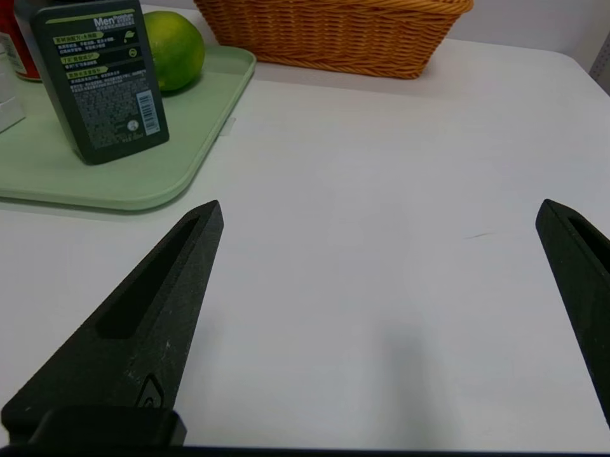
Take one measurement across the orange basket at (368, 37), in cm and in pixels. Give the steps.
Real size ≈ 23.5 cm
Opposite edges: (218, 39), (441, 39)
Apparent size = 441 - 218 = 223 px
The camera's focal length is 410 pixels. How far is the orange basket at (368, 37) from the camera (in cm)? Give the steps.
Distance = focal length * real size / apparent size = 410 * 23.5 / 223 = 43.2 cm
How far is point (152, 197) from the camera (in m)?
0.255
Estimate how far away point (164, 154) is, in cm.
30.3
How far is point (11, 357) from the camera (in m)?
0.182
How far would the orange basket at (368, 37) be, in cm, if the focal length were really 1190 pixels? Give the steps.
Distance = focal length * real size / apparent size = 1190 * 23.5 / 223 = 125.4 cm
